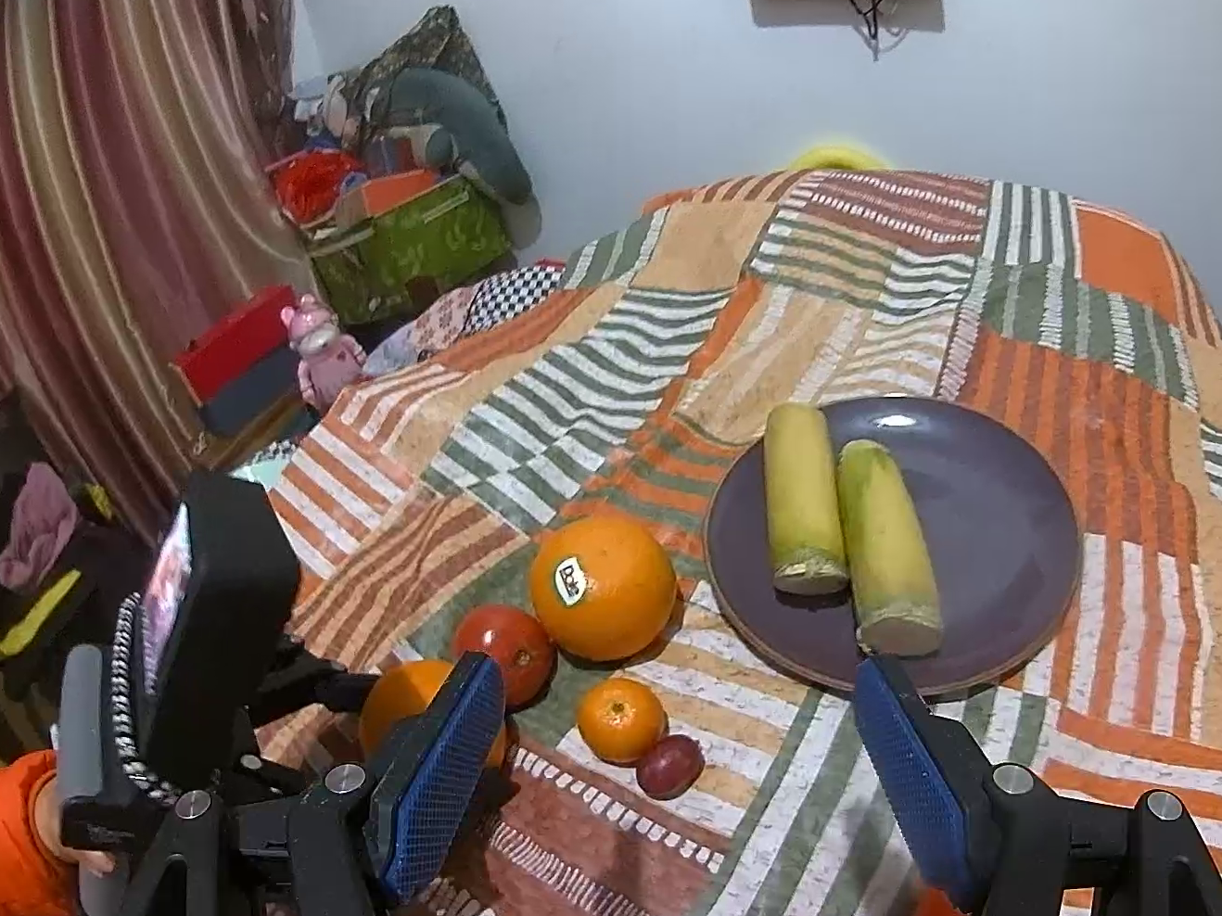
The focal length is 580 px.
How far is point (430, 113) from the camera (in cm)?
115.3
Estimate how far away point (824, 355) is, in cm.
41.0
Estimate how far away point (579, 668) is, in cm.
26.1
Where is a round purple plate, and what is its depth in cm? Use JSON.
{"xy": [998, 519], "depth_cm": 26.3}
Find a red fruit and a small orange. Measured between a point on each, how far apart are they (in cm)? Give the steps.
Red fruit: pixel (503, 632), depth ≈ 24.7 cm
Small orange: pixel (601, 581), depth ≈ 24.0 cm
Gap across the image ≈ 5.2 cm
Depth gap = 24.7 − 24.0 = 0.7 cm
Straight-line distance = √(gap across the image² + depth gap²) = √(5.2² + 0.7²) = 5.2 cm
